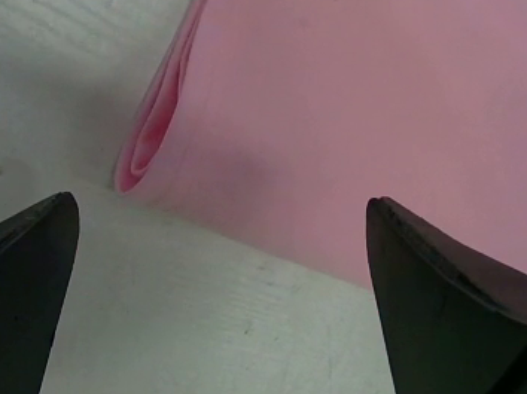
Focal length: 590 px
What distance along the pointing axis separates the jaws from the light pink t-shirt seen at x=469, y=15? 11.7 cm in the pointing direction.
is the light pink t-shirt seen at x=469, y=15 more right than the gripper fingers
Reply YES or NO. YES
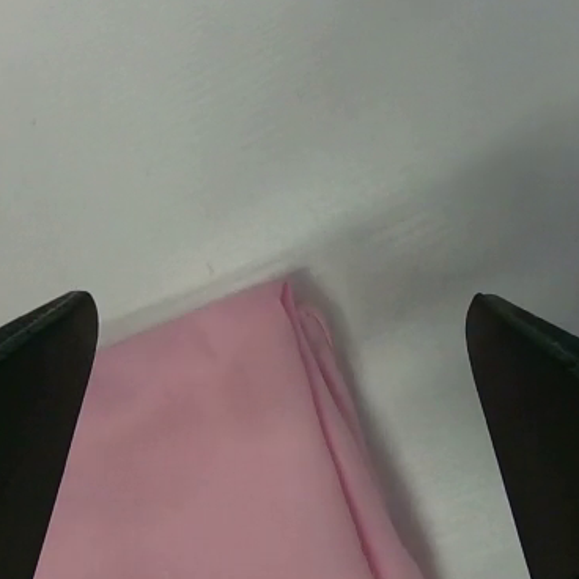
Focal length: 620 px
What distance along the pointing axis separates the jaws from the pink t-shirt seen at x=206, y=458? 1.1 cm in the pointing direction.
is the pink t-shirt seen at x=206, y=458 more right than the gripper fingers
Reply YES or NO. NO
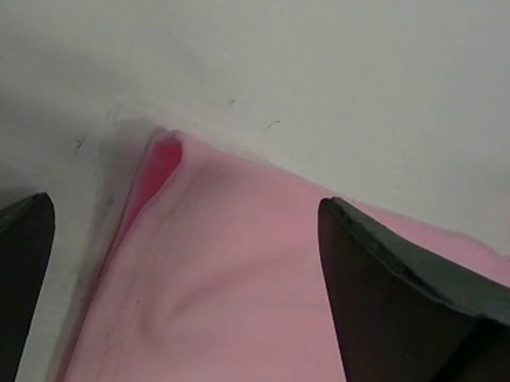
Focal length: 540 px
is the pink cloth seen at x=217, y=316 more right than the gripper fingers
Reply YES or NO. YES
